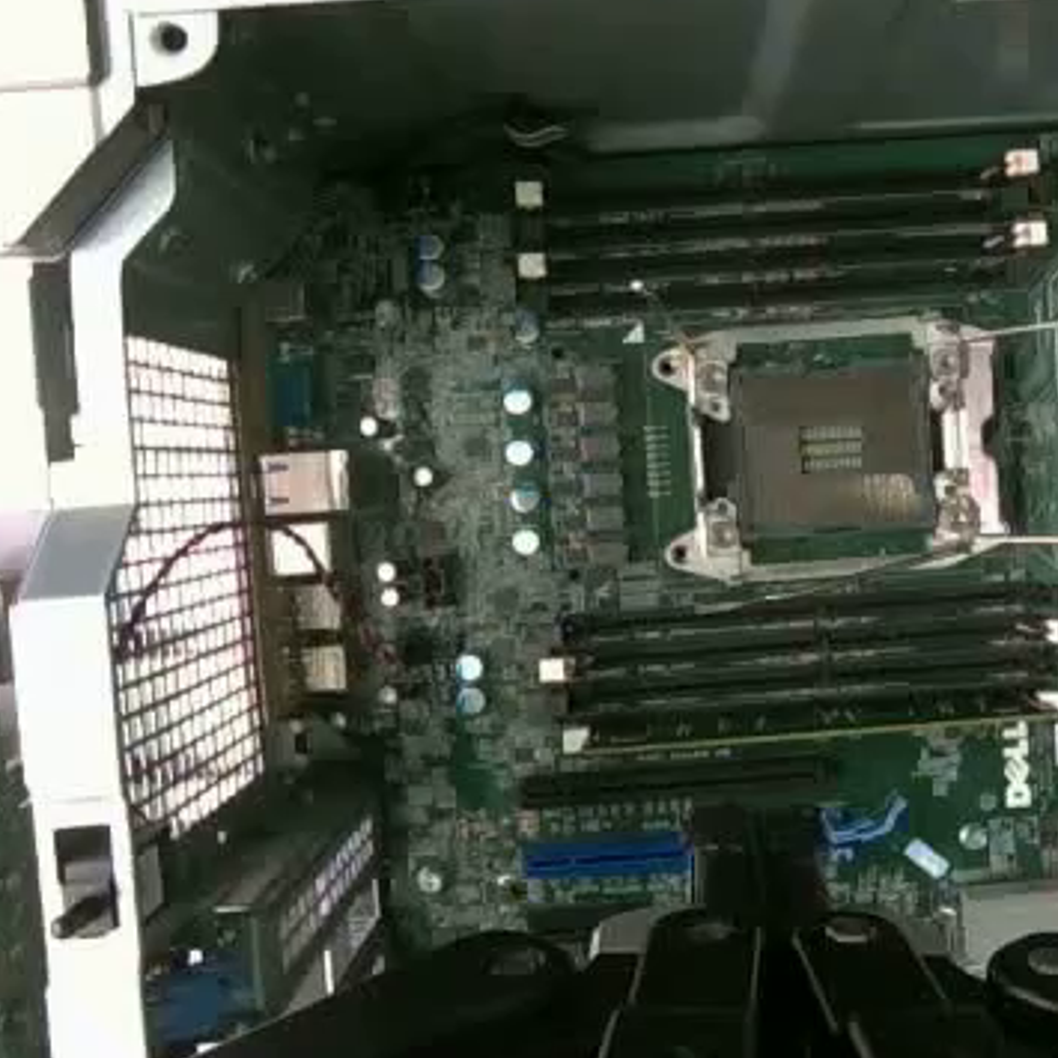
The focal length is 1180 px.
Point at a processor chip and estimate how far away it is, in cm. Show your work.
Pixel: (830, 442)
Edges: (735, 458), (931, 444)
Size in the image = √((931 − 735)² + (458 − 444)²) = 196 px
Physical size ≈ 5.9 cm
Distance from the camera = focal length × physical size / size in the image = 1180 × 5.9 / 196 = 35.5 cm
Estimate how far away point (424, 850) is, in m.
0.354
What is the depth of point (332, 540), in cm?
32.4
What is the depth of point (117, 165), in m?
0.210
